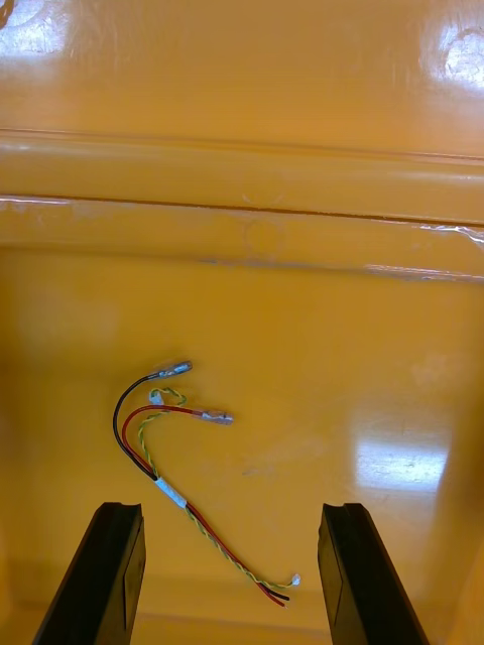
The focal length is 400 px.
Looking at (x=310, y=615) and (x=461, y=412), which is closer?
(x=461, y=412)

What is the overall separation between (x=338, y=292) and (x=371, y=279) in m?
0.016

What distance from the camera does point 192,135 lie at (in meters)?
0.164

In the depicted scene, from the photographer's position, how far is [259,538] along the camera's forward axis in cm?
24.4

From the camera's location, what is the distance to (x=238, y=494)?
0.232 m

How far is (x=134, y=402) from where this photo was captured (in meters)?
0.213

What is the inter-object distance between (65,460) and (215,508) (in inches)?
3.67

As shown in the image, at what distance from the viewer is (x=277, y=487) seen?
0.229 meters

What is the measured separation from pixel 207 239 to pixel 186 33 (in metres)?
0.095

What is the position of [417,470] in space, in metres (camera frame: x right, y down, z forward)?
(0.102, 0.082, 0.219)

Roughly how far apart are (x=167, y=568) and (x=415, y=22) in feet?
1.037

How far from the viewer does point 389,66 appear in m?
0.151

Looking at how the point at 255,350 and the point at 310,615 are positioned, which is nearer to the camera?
the point at 255,350

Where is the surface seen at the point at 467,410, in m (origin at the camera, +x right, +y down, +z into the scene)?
(0.121, 0.046, 0.204)

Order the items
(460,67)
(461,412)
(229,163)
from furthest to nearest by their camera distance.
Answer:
(461,412)
(460,67)
(229,163)

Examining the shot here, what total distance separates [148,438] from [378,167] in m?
0.179

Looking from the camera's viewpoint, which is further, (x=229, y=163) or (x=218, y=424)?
(x=218, y=424)

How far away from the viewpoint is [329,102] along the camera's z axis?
0.515 feet

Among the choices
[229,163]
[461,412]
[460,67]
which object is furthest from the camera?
[461,412]

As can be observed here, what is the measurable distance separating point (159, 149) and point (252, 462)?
17.3cm

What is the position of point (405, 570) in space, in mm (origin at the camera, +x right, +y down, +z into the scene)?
(108, 156, 247)

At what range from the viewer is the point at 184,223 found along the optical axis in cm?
11.4

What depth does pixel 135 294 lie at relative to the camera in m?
0.191
